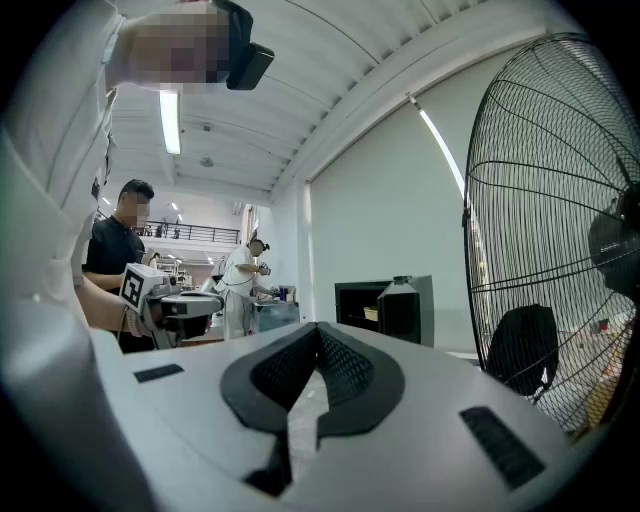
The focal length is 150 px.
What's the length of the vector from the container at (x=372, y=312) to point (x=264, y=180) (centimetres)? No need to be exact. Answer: 288 cm
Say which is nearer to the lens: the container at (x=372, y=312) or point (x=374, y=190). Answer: the container at (x=372, y=312)
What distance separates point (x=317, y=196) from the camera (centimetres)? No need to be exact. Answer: 207 cm
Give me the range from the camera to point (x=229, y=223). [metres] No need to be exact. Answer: 5.99 m
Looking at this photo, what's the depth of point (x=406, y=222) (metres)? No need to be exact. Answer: 1.06 m
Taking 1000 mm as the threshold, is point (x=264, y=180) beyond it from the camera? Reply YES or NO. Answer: YES
